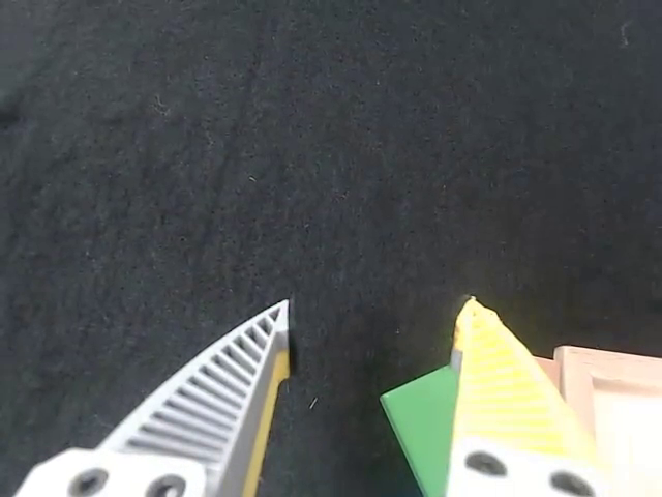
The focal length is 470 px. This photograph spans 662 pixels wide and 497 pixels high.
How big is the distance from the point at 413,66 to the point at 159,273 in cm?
14.4

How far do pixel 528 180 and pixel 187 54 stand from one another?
0.527 ft

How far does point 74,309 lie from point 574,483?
0.16 metres

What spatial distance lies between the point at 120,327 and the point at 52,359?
25mm

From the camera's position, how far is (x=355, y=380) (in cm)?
16.5

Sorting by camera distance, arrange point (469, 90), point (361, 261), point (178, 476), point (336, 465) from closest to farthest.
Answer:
point (178, 476)
point (336, 465)
point (361, 261)
point (469, 90)

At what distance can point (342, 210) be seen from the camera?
19.0 centimetres

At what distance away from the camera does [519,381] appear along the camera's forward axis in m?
0.10

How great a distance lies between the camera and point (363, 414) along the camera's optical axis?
16.1 centimetres

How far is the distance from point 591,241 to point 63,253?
0.673 ft

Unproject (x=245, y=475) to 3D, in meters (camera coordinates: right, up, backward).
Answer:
(-0.014, -0.043, -0.087)

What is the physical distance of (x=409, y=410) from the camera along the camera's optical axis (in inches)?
6.04

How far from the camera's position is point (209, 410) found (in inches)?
3.55

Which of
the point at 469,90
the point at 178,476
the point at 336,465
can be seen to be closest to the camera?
the point at 178,476

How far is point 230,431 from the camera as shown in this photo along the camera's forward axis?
0.09 metres

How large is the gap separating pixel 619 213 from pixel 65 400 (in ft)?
0.72

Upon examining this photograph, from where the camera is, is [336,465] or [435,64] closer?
[336,465]

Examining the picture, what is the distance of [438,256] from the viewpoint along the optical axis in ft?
0.60

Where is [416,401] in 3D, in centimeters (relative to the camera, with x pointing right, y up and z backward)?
(3.1, -5.2, -15.4)

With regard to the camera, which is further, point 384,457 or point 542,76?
point 542,76

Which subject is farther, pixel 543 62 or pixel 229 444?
pixel 543 62

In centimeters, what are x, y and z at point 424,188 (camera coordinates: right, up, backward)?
(4.3, 2.2, -19.4)

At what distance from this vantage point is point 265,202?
19.0 centimetres
